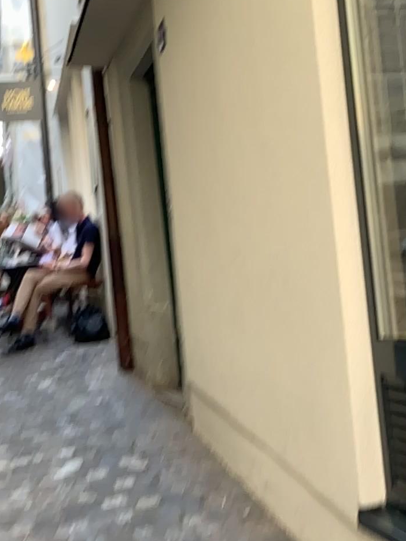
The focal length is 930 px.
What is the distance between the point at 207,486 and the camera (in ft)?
13.2

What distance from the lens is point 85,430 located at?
5.06 meters

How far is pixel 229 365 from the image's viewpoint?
12.9 ft

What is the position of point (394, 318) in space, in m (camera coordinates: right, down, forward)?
(0.54, 0.14, 2.62)

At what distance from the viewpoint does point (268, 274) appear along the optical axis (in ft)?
10.7

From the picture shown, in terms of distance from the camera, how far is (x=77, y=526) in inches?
145

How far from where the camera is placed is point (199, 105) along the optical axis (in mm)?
4057

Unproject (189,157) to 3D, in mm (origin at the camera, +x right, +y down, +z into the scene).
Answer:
(-59, -525, 4303)

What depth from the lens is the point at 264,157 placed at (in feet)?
10.4

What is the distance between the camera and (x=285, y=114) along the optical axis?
291 centimetres

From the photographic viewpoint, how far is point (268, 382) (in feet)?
11.2
